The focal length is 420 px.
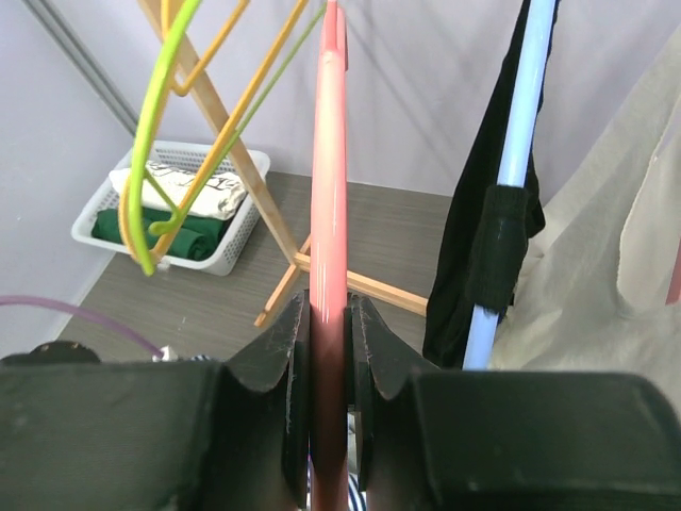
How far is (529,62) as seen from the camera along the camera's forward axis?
0.630 ft

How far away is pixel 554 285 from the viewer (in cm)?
54.4

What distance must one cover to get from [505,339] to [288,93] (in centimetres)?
52.0

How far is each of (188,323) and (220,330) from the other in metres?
0.07

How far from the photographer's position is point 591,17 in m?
0.46

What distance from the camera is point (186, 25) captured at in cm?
28.5

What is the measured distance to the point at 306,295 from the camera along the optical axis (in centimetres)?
14.3

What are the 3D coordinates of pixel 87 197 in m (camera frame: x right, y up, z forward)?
(-0.536, 0.121, 0.869)

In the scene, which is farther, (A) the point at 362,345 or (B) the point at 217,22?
(B) the point at 217,22

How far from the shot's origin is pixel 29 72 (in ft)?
2.38

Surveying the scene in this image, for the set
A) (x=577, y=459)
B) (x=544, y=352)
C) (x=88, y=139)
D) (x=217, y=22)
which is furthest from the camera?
(x=88, y=139)

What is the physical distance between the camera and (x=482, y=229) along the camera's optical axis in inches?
7.40

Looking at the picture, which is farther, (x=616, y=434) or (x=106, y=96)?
(x=106, y=96)

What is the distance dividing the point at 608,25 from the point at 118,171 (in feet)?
2.77

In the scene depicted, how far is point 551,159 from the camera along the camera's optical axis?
0.63m

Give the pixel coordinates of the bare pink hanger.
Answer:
(327, 161)

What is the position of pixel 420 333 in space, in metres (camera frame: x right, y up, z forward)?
(0.123, -0.123, 0.653)

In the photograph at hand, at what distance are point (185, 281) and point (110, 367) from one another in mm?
820
